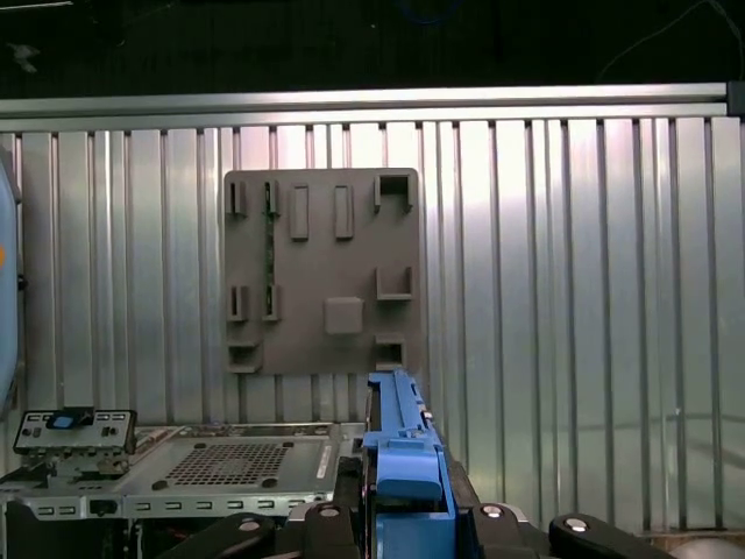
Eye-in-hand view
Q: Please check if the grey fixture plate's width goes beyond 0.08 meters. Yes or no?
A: Yes
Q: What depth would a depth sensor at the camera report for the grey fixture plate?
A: 0.485 meters
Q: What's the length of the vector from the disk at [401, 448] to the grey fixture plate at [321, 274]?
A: 0.363 meters
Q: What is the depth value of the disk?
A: 0.132 meters
